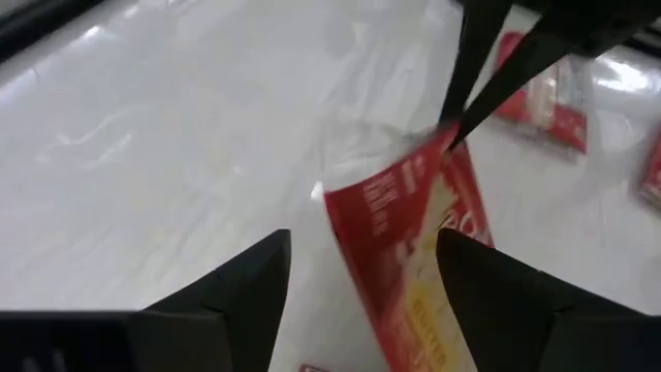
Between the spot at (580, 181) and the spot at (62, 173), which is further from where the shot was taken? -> spot at (580, 181)
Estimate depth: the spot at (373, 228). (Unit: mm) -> 111
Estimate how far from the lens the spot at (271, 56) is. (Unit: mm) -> 318
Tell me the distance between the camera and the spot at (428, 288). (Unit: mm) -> 130
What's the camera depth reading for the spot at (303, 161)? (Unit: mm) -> 260
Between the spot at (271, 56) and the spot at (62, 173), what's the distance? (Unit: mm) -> 194
